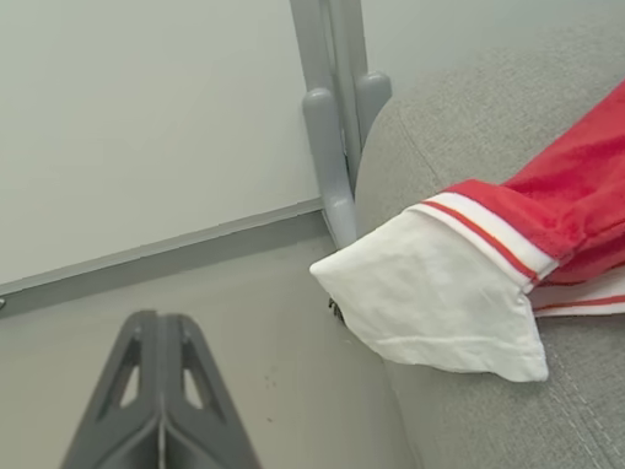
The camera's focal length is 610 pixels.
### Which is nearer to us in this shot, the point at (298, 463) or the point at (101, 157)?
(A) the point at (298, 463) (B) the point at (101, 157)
A

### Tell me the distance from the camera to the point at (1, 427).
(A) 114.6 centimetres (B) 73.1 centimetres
B

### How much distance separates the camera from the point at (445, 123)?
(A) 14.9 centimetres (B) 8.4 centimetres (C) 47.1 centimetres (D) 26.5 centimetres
C

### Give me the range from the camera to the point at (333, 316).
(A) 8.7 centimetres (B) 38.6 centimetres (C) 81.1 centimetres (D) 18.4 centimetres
C

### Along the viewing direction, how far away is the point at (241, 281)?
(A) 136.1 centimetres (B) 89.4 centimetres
B

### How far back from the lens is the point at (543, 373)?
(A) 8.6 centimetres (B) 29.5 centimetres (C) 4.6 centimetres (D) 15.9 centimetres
B

